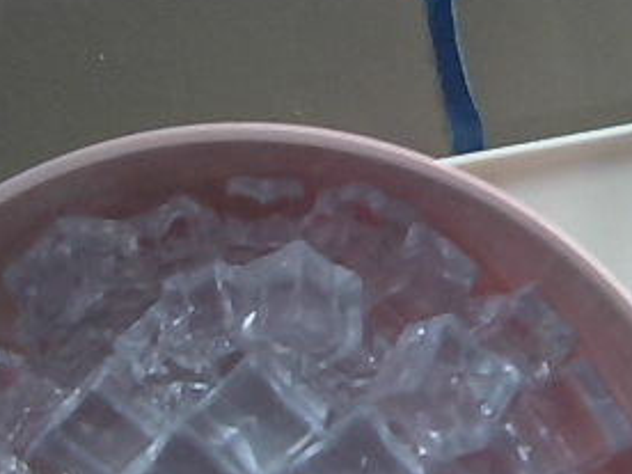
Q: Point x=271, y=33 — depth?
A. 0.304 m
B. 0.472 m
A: A.
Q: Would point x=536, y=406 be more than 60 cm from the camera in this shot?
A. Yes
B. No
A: B.
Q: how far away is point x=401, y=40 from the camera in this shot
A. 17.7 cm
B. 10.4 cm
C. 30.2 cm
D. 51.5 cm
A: C.
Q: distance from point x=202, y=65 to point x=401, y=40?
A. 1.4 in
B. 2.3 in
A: B.
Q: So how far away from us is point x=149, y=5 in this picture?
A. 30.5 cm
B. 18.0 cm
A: A.
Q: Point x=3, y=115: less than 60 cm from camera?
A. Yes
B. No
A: A.
